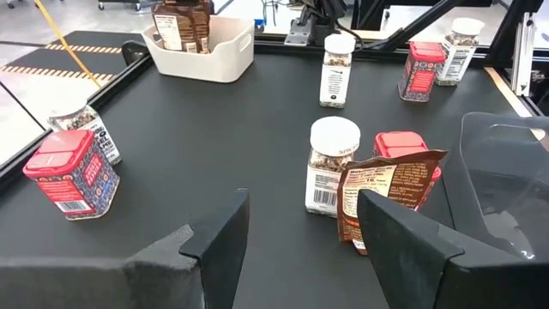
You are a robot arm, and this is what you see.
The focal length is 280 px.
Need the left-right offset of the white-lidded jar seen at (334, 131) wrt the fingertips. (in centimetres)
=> The left-right offset of the white-lidded jar seen at (334, 131) with respect to the end effector is 4.3 cm to the right.
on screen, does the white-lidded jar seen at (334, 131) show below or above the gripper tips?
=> The white-lidded jar seen at (334, 131) appears above the gripper tips in the picture.
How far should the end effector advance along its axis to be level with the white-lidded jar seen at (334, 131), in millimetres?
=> Looking down the gripper's axis, the fingertips are behind the white-lidded jar seen at (334, 131) by 152 mm.
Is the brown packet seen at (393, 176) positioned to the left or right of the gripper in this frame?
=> Relative to my fingers, the brown packet seen at (393, 176) is on my right.
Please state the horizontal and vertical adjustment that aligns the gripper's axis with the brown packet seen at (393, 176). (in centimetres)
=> Aligning the claw with the brown packet seen at (393, 176) in the gripper's own frame takes 8.7 cm to the right and 3.9 cm down.
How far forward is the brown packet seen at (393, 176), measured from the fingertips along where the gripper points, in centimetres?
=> Along the tool axis, the brown packet seen at (393, 176) sits beyond the tool tip by 11.6 cm.
